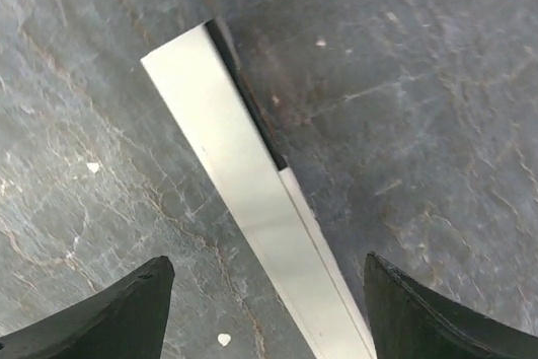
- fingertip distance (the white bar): 2.5 cm
